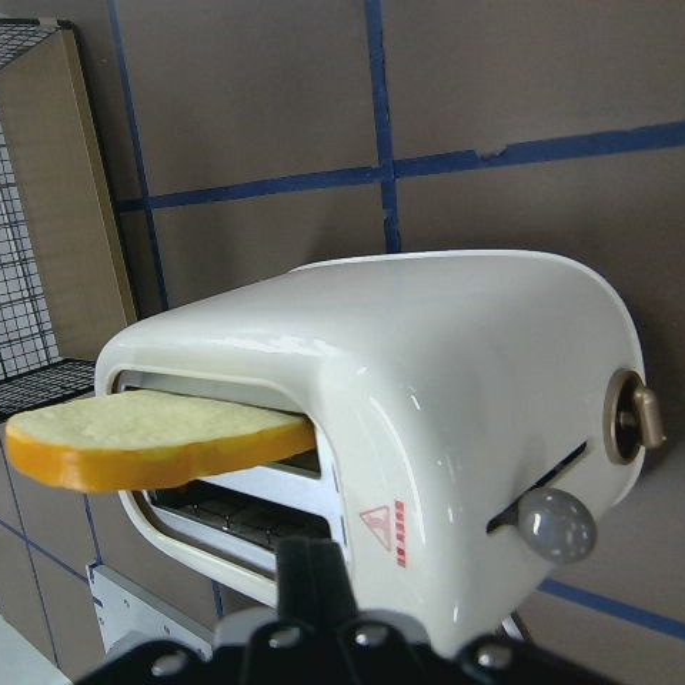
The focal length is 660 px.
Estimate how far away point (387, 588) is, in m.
0.23
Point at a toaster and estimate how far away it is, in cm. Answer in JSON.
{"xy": [464, 381], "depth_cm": 21.7}
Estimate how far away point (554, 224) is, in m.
0.31
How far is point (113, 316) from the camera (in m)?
0.60
